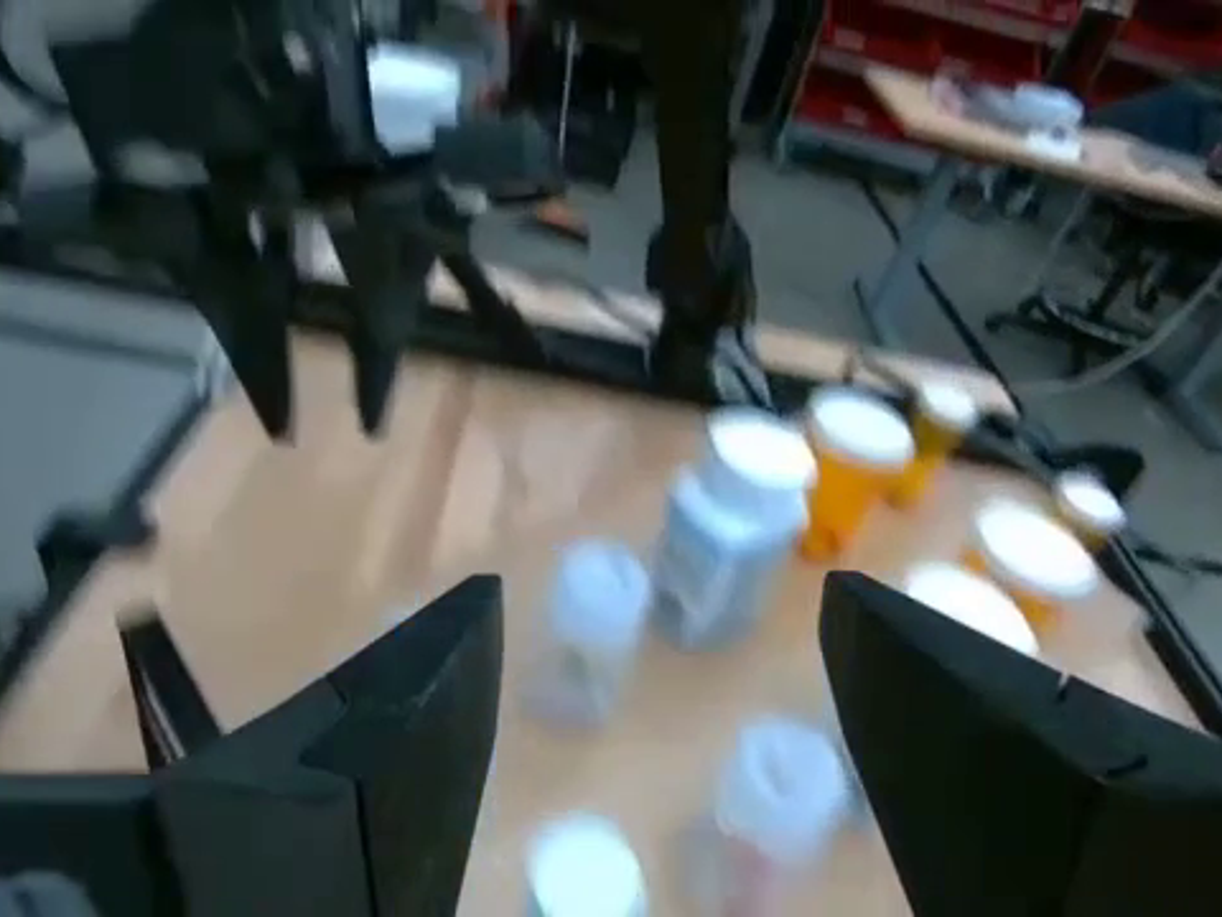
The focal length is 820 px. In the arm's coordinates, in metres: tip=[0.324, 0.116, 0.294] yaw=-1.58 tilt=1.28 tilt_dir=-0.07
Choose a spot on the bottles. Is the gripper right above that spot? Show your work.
Bottles: at (731, 520)
Where the gripper would land: below the picture
Offset right in the picture: about 0.062 m
Offset up in the picture: about 0.142 m
Picture right, in the arm's axes = (cos(yaw), sin(yaw)) = (cos(-1.58), sin(-1.58)) = (-0.009, -1.000)
Picture up, in the arm's axes = (-sin(yaw), cos(yaw)) = (1.000, -0.009)
Move = offset right * picture right + offset up * picture up = 0.062 * (-0.009, -1.000) + 0.142 * (1.000, -0.009) = (0.141, -0.063) m
New position = tip + move = (0.324, 0.116) + (0.141, -0.063) = (0.465, 0.053) m
Distance to move = sqrt(0.141^2 + (-0.063)^2) = 0.154 m
Lined up (within 0.02 m)? 0.154 >= 0.02, so no
